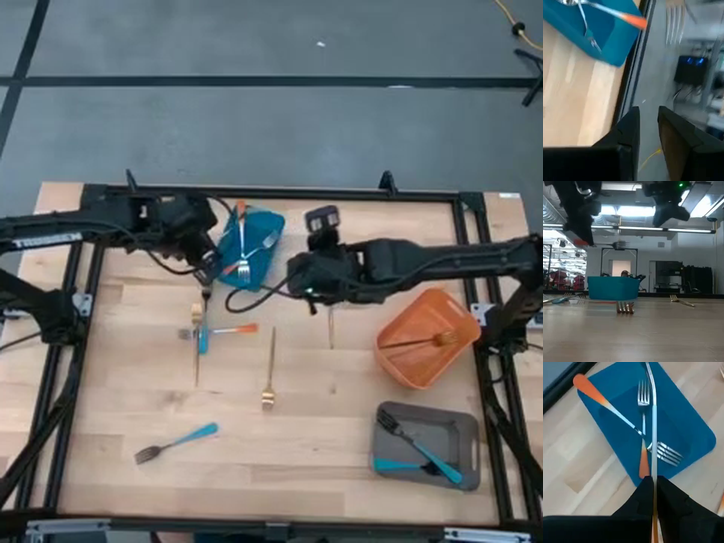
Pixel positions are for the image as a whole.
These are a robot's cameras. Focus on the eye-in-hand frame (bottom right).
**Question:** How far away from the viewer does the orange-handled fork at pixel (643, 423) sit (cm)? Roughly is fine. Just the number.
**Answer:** 29

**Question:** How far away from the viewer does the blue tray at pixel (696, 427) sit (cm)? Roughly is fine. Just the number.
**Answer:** 24

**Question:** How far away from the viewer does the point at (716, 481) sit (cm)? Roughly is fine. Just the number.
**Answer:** 27

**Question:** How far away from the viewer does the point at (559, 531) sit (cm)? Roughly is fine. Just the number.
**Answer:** 4

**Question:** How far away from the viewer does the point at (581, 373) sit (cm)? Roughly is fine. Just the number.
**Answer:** 31

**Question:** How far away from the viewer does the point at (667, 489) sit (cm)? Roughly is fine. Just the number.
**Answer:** 8

